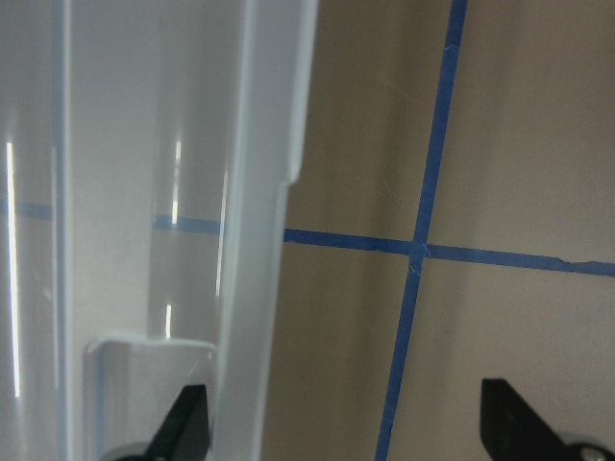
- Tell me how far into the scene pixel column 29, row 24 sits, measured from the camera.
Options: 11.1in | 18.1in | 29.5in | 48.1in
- 11.1in
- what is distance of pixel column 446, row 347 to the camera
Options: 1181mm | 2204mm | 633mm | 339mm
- 339mm
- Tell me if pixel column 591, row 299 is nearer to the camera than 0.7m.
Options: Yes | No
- Yes
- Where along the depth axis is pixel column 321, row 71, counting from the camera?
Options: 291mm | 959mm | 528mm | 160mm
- 291mm
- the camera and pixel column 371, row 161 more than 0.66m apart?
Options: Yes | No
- No
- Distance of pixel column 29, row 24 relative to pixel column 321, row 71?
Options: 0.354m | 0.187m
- 0.187m
